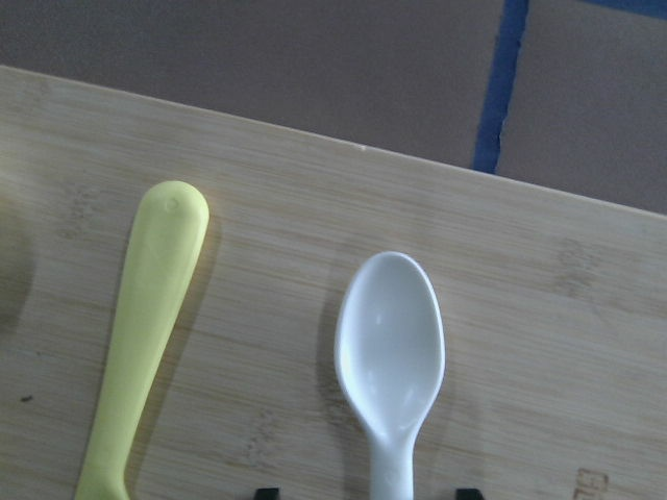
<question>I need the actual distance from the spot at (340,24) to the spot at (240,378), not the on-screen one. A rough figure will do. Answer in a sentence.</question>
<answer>Going straight from the spot at (340,24) to the spot at (240,378) covers 0.14 m.</answer>
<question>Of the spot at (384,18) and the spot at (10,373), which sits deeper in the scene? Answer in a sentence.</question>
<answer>Between the spot at (384,18) and the spot at (10,373), the more distant from the lens is the spot at (384,18).</answer>
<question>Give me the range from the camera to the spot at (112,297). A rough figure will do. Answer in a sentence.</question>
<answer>Measured from the camera, the spot at (112,297) is 0.16 m away.</answer>
